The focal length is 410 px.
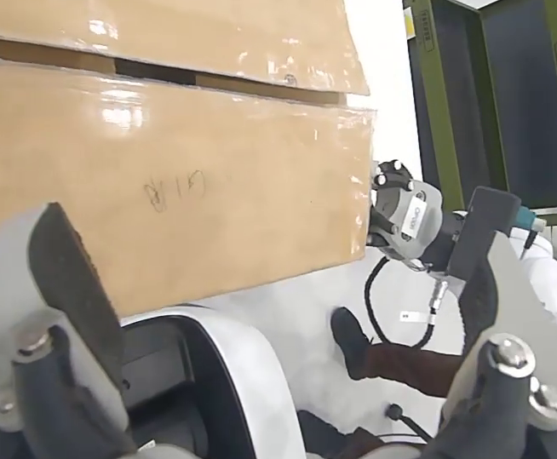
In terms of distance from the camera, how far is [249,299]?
1.180m

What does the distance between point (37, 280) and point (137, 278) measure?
0.119 meters

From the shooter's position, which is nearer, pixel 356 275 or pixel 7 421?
pixel 7 421

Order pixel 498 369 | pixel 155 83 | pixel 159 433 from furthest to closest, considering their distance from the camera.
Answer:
pixel 159 433 > pixel 155 83 > pixel 498 369

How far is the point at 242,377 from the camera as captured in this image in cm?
75.8

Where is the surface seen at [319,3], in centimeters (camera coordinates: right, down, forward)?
(3.1, -17.0, 29.8)

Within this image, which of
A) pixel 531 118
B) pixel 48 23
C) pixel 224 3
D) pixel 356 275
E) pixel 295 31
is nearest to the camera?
pixel 48 23

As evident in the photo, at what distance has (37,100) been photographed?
172mm

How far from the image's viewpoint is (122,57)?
19.6 cm

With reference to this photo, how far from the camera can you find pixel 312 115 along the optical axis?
284mm

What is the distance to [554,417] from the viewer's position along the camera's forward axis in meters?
0.077

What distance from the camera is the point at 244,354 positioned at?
781 millimetres

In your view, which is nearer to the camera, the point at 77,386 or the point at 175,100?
the point at 77,386

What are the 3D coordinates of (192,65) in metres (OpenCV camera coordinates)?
(-0.047, -0.091, 0.222)

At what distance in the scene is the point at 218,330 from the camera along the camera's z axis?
2.538 feet

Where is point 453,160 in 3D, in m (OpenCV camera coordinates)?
(0.485, -0.191, 1.112)

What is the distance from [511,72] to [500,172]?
31.9 centimetres

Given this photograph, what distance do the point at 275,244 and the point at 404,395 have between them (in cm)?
160.1

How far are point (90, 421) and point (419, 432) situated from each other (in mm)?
1735

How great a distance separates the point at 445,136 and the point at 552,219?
1.133 feet

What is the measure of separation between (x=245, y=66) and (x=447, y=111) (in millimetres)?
1008

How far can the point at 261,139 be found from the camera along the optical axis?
10.06 inches

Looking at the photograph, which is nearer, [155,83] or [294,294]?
[155,83]
